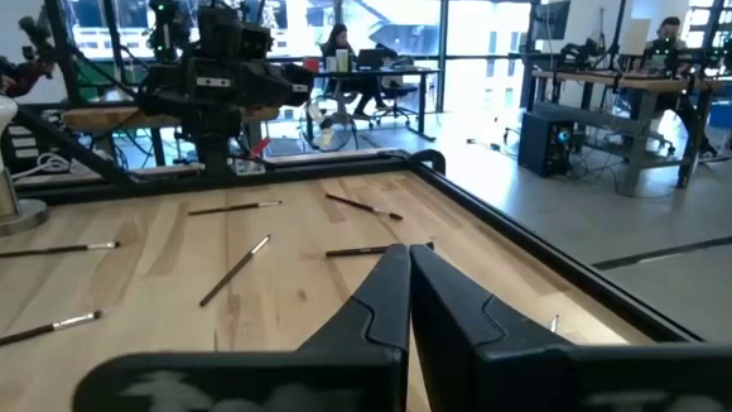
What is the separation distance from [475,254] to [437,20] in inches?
182.65

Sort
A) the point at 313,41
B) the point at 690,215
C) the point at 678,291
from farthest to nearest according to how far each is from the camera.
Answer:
the point at 313,41, the point at 690,215, the point at 678,291

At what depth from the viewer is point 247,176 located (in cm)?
73.4

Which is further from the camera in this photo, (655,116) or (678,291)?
(655,116)

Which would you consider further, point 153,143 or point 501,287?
point 153,143

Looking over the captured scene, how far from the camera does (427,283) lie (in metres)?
0.084

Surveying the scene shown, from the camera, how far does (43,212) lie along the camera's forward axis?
23.55 inches

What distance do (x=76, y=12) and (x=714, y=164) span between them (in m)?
5.669

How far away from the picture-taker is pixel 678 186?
317.1cm

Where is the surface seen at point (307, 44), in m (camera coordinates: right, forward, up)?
(-0.624, 4.357, 1.719)

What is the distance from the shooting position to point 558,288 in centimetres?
42.5

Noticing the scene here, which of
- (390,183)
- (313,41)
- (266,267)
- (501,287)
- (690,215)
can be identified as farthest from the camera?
(313,41)

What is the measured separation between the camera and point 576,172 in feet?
11.340

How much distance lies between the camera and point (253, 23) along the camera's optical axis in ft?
1.893

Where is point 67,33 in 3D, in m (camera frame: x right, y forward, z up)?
(-1.144, 1.572, 0.661)

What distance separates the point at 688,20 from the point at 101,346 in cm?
494.3

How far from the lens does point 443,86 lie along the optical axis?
189.26 inches

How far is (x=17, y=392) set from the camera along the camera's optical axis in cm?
31.0

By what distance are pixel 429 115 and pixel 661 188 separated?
2642 millimetres

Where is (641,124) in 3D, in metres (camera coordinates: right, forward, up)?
(1.959, 2.836, 0.578)

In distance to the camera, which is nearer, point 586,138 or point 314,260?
point 314,260

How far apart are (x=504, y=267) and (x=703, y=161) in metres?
4.425

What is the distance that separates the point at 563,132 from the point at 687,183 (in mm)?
1073
